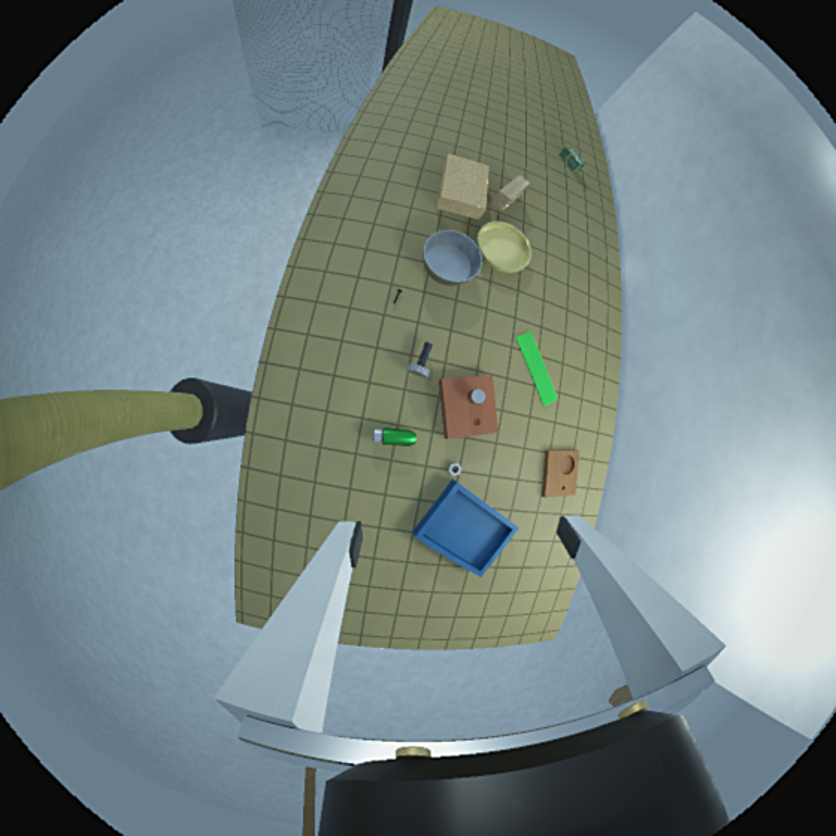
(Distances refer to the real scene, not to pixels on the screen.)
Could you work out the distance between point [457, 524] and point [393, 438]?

154 mm.

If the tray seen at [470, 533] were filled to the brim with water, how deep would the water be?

16 mm.

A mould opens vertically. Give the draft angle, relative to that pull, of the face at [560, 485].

90 degrees.

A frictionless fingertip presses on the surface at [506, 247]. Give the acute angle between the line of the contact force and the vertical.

0 degrees.

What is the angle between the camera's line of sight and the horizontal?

80 degrees.

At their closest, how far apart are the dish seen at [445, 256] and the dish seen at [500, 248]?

12 mm.

